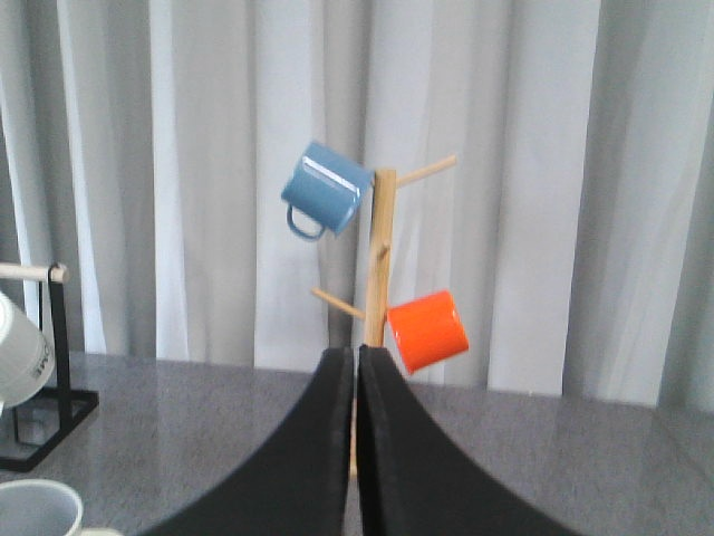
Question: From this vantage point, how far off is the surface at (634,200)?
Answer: I'd say 64.8 centimeters.

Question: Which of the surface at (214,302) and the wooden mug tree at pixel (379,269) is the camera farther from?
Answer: The surface at (214,302).

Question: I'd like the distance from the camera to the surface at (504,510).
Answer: 6.1 centimeters or so.

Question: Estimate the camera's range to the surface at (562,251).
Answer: 66.0 centimeters, roughly.

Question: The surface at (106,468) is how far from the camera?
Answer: Roughly 53.1 centimeters from the viewpoint.

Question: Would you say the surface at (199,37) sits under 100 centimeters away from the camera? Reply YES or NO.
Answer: YES

